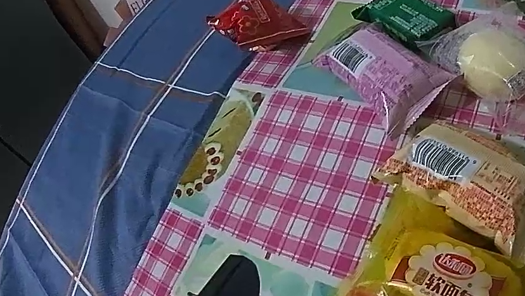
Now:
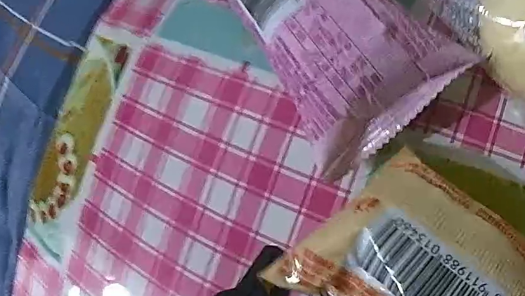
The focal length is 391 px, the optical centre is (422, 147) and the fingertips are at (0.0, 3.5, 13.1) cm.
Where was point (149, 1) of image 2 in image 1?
[271, 69]
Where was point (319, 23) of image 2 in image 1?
[383, 65]
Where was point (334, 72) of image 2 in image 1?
[392, 84]
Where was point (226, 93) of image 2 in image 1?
[330, 111]
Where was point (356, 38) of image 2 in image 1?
[400, 69]
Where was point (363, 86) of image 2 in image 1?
[405, 89]
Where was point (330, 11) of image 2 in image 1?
[387, 60]
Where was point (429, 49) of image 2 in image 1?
[434, 73]
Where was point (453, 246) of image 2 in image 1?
[453, 145]
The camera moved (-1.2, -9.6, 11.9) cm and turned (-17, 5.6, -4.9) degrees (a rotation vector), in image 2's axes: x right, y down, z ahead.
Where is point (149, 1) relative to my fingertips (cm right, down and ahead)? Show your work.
In image 1: (271, 69)
Lens distortion: too large to triangulate
Estimated depth ≈ 15.7 cm
Right of the camera ≈ -14.3 cm
Down from the camera ≈ -7.6 cm
From the fingertips = (right, down, depth) − fingertips = (-14.3, -7.6, 15.7) − (0.0, 3.5, 13.1) = (-14.3, -11.1, 2.6) cm
Would closing now pinch that exact spot? no
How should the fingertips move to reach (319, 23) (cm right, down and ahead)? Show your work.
In image 1: (383, 65)
Lens distortion: small
With the camera's turn undone = (383, 65) rotated by (17, -5.6, 4.9) degrees = (350, -76)
Parallax in y = -76 − 23 = -99 px
Pixels from centre = -76 − 147 = -223 px
Depth = (focal length × move down − pixels from centre × move ahead) / parallax = (391 × (-9.6) − (-223) × 11.9) / (-99) = (-3753.6 − (-2653.7)) / (-99) = -1099.9 / (-99) = 11.1 cm
Right of the camera ≈ -3.1 cm
Down from the camera ≈ -3.7 cm
From the fingertips = (right, down, depth) − fingertips = (-3.1, -3.7, 11.1) − (0.0, 3.5, 13.1) = (-3.1, -7.2, -2.0) cm
Would closing now pinch that exact spot? no
